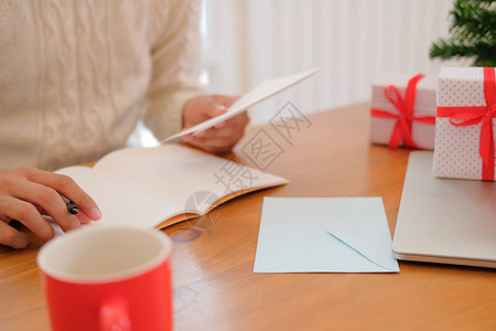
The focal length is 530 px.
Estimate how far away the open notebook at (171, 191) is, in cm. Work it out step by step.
Edge pixels: (56, 171), (286, 182)
Actual size ≈ 32.0 cm
Apparent size = √((286 − 56)² + (182 − 171)²) = 230 px
Distance from the camera = focal length × actual size / apparent size = 530 × 32.0 / 230 = 73.7 cm
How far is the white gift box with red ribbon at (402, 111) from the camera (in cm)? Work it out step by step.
Edge pixels: (418, 73), (419, 149)
Actual size ≈ 13.0 cm
Apparent size = √((419 − 418)² + (149 − 73)²) = 76 px
Distance from the camera = focal length × actual size / apparent size = 530 × 13.0 / 76 = 90.7 cm
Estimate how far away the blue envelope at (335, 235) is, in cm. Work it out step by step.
Edge pixels: (257, 236), (391, 236)
Actual size ≈ 15.2 cm
Apparent size = 391 − 257 = 134 px
Distance from the camera = focal length × actual size / apparent size = 530 × 15.2 / 134 = 60.1 cm
